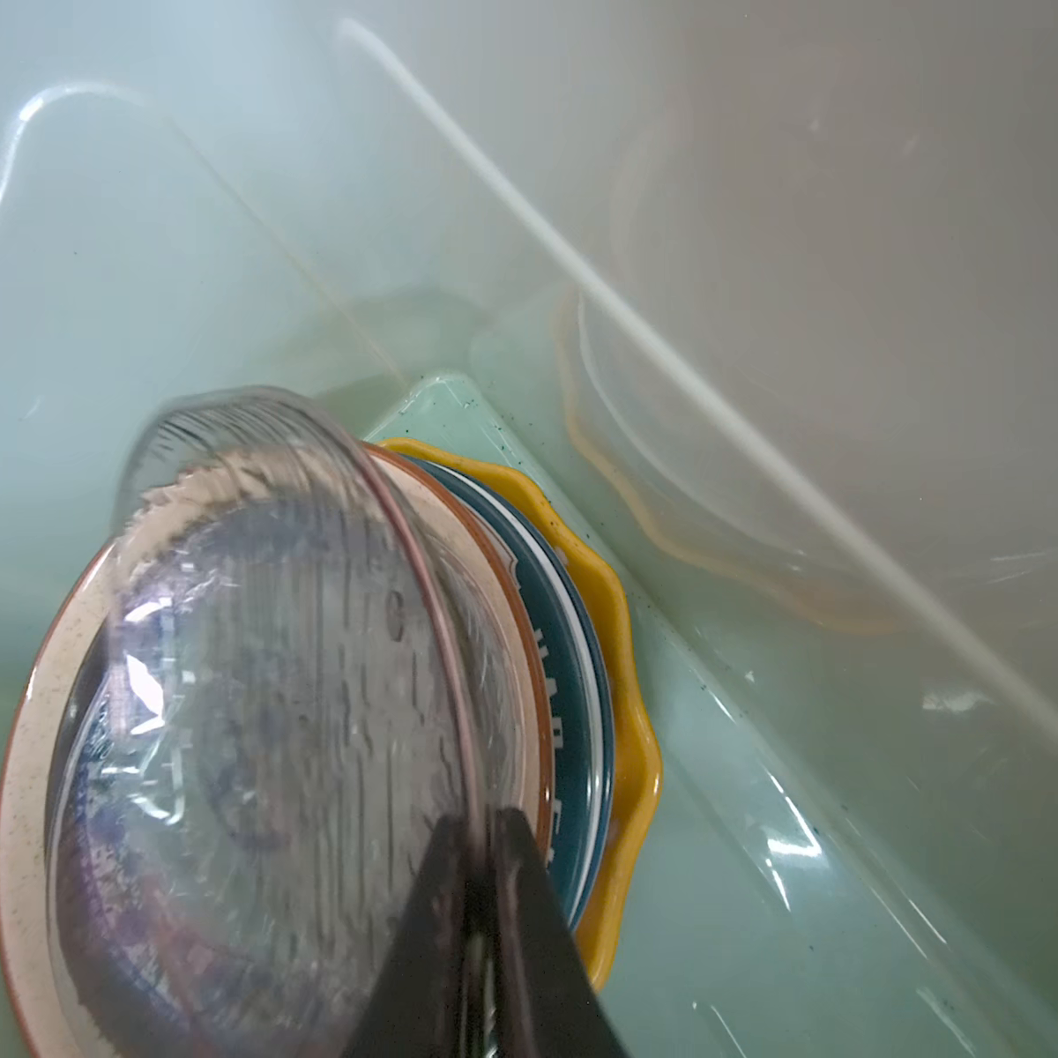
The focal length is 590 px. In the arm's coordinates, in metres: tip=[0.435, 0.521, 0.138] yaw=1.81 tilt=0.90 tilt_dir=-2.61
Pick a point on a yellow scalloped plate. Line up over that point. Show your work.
Yellow scalloped plate: at (594, 578)
Spot straight below the gripper: (469, 843)
Offset right in the image ≈ 0.012 m
Offset up in the image ≈ 0.061 m
Image right, in the arm's axes = (cos(yaw), sin(yaw)) = (cos(1.81), sin(1.81)) = (-0.237, 0.972)
Image up, in the arm's axes = (-sin(yaw), cos(yaw)) = (-0.972, -0.237)
Move = offset right × image right + offset up × image up = 0.012 × (-0.237, 0.972) + 0.061 × (-0.972, -0.237) = (-0.062, -0.003) m
Target = tip + move = (0.435, 0.521) + (-0.062, -0.003) = (0.373, 0.518) m
Length of the move = √((-0.062)² + (-0.003)²) = 0.062 m
Already lined up (within 0.02 m)? 0.062 ≥ 0.02, so no
